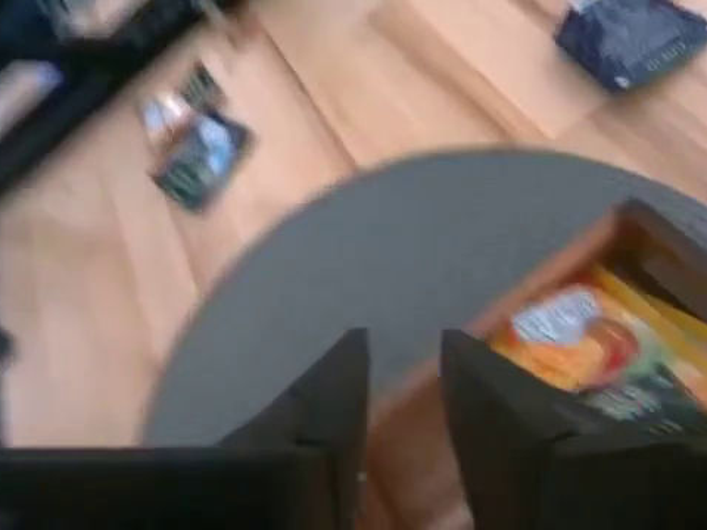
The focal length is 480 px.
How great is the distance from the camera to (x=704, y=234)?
8.21 inches

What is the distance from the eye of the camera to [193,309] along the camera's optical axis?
32.1 cm

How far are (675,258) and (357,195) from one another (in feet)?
0.583

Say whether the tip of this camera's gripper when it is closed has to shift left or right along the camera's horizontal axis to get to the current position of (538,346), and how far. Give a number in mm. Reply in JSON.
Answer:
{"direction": "right", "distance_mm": 59}

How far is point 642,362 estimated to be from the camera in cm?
15.7

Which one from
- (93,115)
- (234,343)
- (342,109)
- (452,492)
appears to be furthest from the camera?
(93,115)

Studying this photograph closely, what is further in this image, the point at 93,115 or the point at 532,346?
the point at 93,115

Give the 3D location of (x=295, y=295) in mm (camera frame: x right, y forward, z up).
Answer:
(-35, 290, -18)

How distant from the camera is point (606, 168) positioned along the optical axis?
0.777ft

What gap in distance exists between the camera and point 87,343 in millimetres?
355

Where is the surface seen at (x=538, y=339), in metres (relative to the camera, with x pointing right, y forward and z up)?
(0.072, 0.183, -0.029)

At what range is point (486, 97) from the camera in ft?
0.928

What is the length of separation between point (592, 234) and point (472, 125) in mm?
123

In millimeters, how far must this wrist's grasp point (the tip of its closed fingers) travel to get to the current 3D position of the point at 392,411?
95

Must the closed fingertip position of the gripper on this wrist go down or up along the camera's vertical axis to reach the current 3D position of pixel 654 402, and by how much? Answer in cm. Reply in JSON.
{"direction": "down", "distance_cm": 2.4}

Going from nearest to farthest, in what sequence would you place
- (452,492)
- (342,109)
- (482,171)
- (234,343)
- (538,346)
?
1. (538,346)
2. (452,492)
3. (482,171)
4. (234,343)
5. (342,109)

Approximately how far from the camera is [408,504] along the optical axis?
0.709ft

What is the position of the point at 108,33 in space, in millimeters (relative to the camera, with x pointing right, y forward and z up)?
(-219, 429, 207)

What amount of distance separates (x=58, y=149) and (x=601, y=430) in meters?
0.528

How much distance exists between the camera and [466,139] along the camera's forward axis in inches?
10.97

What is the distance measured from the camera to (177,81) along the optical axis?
1.364 ft

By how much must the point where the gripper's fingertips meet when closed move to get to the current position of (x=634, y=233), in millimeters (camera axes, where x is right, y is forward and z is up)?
(90, 63, 31)

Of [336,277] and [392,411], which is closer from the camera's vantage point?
[392,411]

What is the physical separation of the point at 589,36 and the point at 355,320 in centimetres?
19.5

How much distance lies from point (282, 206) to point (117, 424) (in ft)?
0.594

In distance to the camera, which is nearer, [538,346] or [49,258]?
[538,346]

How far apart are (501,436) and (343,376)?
0.086ft
